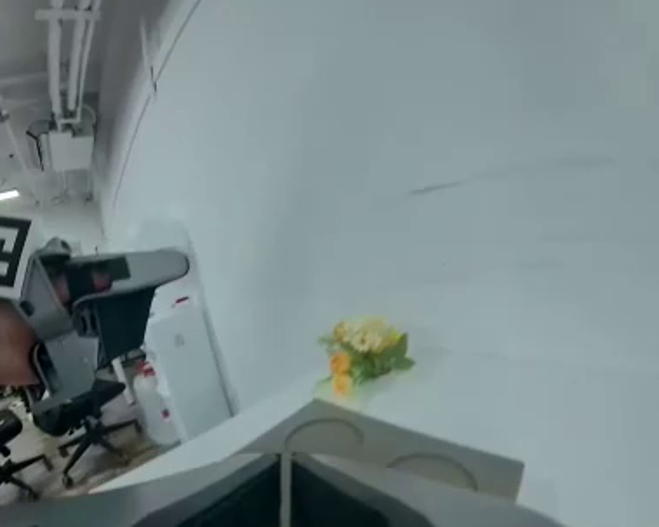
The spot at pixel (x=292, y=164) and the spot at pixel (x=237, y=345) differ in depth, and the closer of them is the spot at pixel (x=292, y=164).
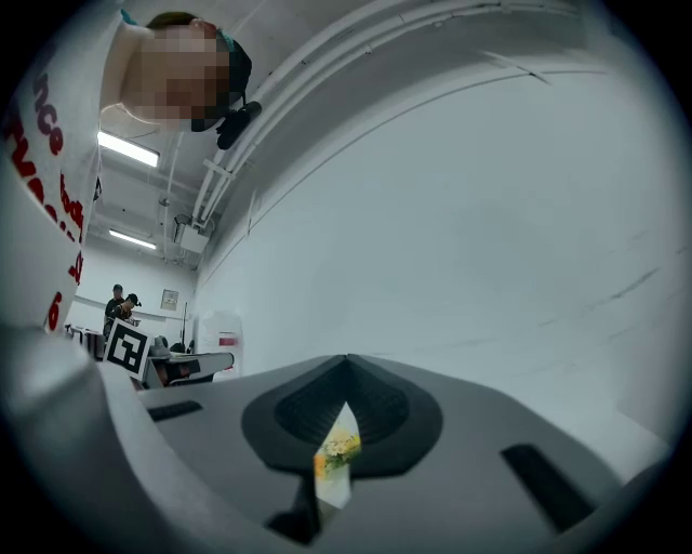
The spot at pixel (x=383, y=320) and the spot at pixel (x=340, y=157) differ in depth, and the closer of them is the spot at pixel (x=383, y=320).
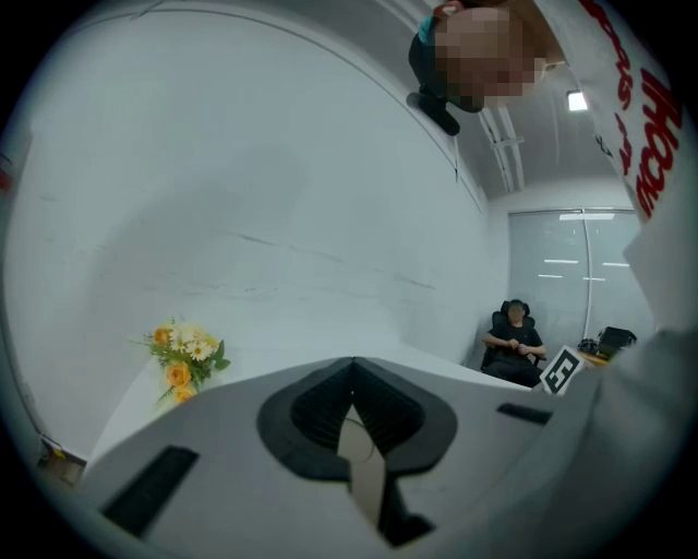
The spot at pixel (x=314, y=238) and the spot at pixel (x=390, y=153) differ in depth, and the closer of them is the spot at pixel (x=314, y=238).
